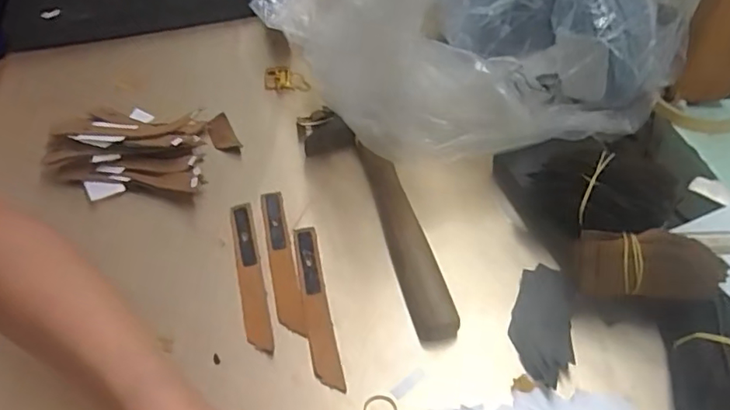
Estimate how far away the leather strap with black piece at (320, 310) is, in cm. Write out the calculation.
Opposite edges: (300, 229), (331, 388)
Actual size ≈ 10.9 cm
Size in the image = √((331 − 300)² + (388 − 229)²) = 162 px
Focal length ≈ 570 px
Distance = focal length × actual size / size in the image = 570 × 10.9 / 162 = 38.4 cm
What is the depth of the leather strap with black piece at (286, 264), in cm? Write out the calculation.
Opposite edges: (270, 192), (293, 331)
Actual size ≈ 10.1 cm
Size in the image = √((293 − 270)² + (331 − 192)²) = 141 px
Distance = focal length × actual size / size in the image = 570 × 10.1 / 141 = 40.8 cm
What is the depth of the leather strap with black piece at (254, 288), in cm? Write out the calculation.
Opposite edges: (237, 205), (262, 351)
Actual size ≈ 10.4 cm
Size in the image = √((262 − 237)² + (351 − 205)²) = 148 px
Distance = focal length × actual size / size in the image = 570 × 10.4 / 148 = 40.1 cm
